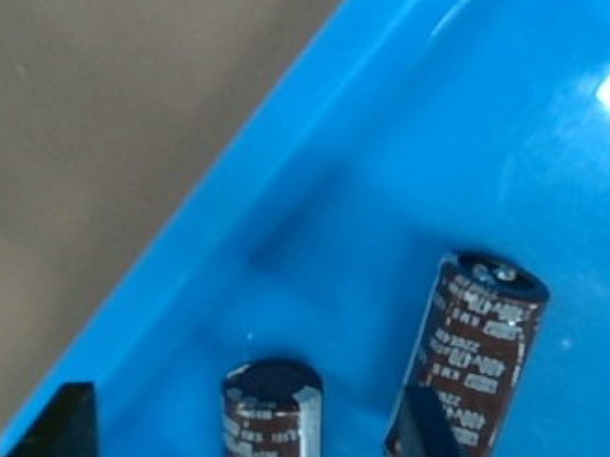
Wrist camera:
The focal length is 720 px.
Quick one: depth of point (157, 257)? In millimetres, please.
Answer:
189 millimeters from the camera.
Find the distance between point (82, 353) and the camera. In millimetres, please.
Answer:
Depth: 200 millimeters.
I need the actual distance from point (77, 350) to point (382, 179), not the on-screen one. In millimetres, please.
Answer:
97 millimeters
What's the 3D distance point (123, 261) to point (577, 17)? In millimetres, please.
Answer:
Close to 150 millimeters.
